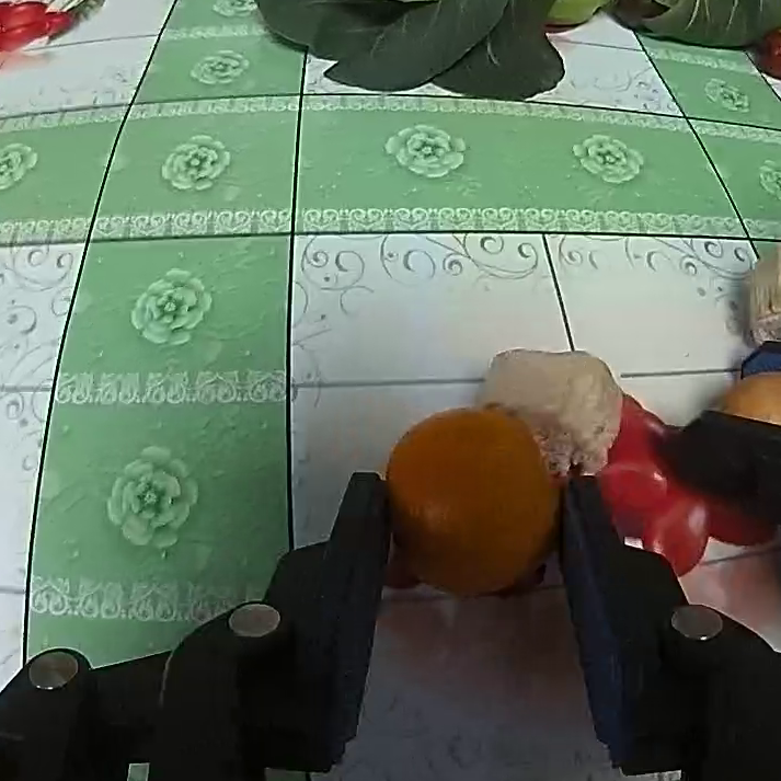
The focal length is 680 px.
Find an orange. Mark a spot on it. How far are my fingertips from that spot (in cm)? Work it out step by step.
Where the fingertips would meet: pixel (469, 513), depth ≈ 13.1 cm
Orange: pixel (469, 483), depth ≈ 10.8 cm
Forward = object depth − fingertip depth = 10.8 − 13.1 = -2.3 cm
Right of the fingertips ≈ 0.0 cm
Down from the fingertips ≈ -1.1 cm
Total distance = √(forward² + right² + down²) = √((-2.3)² + 0.0² + (-1.1)²) = 2.5 cm
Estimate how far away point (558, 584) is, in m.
0.13
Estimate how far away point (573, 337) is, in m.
0.17
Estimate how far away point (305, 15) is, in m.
0.22
